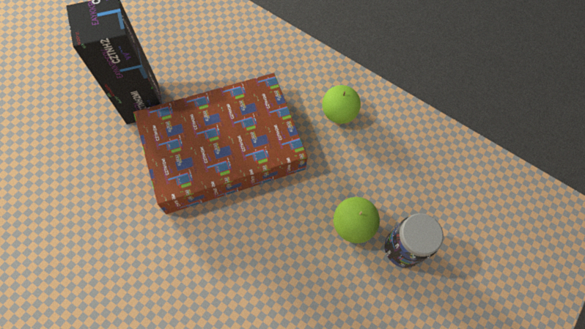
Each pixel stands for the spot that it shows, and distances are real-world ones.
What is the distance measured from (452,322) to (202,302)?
1.170 feet

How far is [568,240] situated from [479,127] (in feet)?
3.07

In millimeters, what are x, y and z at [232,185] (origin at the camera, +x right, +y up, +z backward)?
(-88, -32, -663)

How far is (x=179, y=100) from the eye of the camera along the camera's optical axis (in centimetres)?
69.0

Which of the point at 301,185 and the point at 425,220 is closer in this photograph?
the point at 425,220

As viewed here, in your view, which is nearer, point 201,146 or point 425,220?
point 425,220

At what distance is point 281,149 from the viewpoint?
2.178ft

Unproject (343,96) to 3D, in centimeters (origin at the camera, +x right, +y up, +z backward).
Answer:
(8.0, 10.7, -69.7)

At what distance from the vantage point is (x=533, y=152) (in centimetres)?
152.1

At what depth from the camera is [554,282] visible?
2.147 ft

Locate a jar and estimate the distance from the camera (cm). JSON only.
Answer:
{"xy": [413, 240], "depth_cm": 57.2}

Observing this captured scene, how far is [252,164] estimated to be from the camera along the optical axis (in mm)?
654

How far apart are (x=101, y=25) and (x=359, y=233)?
0.43m

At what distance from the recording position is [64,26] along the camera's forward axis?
80.0 centimetres

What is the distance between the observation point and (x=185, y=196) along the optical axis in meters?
0.64

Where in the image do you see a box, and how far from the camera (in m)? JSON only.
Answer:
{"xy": [113, 55], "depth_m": 0.576}

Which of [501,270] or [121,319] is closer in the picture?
[121,319]

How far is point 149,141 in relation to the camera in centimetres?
66.3

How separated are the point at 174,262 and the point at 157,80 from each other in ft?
1.01
